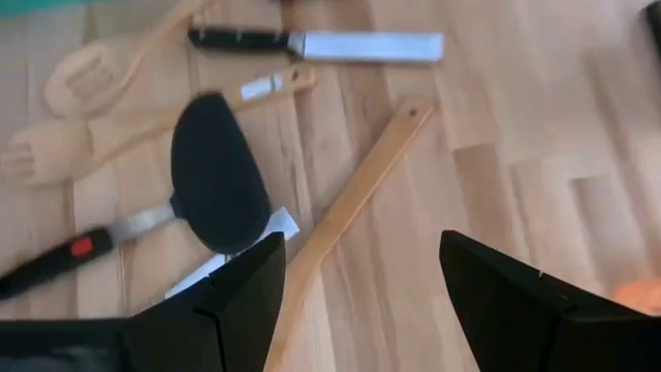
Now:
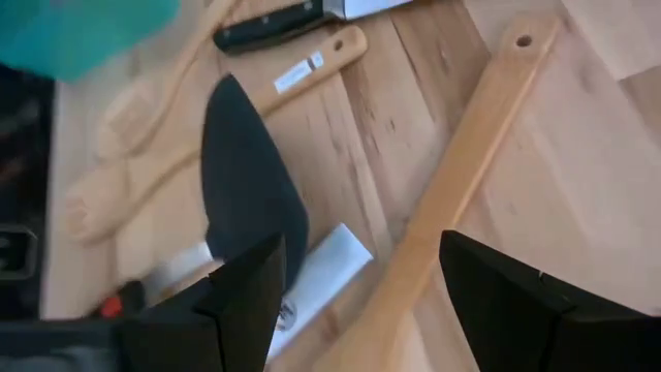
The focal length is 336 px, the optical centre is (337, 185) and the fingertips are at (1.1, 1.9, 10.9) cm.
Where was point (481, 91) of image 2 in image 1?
[383, 138]
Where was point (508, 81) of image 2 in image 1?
[400, 136]
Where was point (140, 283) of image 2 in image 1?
[107, 231]
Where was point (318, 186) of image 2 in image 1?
[267, 177]
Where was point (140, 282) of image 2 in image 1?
[107, 230]
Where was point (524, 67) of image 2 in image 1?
[409, 129]
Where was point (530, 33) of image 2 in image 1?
[417, 108]
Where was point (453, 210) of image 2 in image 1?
[354, 208]
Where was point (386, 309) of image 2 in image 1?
[304, 264]
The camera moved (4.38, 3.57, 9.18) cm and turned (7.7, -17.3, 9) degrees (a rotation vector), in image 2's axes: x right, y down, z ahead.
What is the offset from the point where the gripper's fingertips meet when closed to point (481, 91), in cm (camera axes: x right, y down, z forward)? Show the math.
Match in image 1: (383, 138)
Lens distortion: small
Without the rotation = (383, 138) rotated by (-7.7, 17.3, -9) degrees = (488, 166)
Parallax in y = 166 - 91 = 75 px
Pixels from centre = 166 - 185 = -19 px
Depth = (focal length * move down - pixels from centre * move ahead) / parallax = (336 * 3.57 - (-19) * 9.18) / 75 = (1199.52 - (-174.42)) / 75 = 1373.94 / 75 = 18.3 cm
Right of the camera = (x - centre x) * depth / focal length = (481 - 337) * 18.3 / 336 = 7.8 cm
Down from the camera = (y - centre y) * depth / focal length = (91 - 185) * 18.3 / 336 = -5.1 cm
From the fingertips = (right, down, depth) - fingertips = (7.8, -5.1, 18.3) - (1.1, 1.9, 10.9) = (6.7, -7.0, 7.4) cm
Would the fingertips close on that exact spot? no
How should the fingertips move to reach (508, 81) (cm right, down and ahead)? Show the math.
Match in image 1: (400, 136)
Lens distortion: small
Without the rotation = (400, 136) rotated by (-7.7, 17.3, -9) degrees = (507, 160)
Parallax in y = 160 - 81 = 79 px
Pixels from centre = 160 - 185 = -25 px
Depth = (focal length * move down - pixels from centre * move ahead) / parallax = (336 * 3.57 - (-25) * 9.18) / 79 = (1199.52 - (-229.5)) / 79 = 1429.02 / 79 = 18.1 cm
Right of the camera = (x - centre x) * depth / focal length = (508 - 337) * 18.1 / 336 = 9.2 cm
Down from the camera = (y - centre y) * depth / focal length = (81 - 185) * 18.1 / 336 = -5.6 cm
From the fingertips = (right, down, depth) - fingertips = (9.2, -5.6, 18.1) - (1.1, 1.9, 10.9) = (8.1, -7.5, 7.2) cm
Would the fingertips close on that exact spot? no
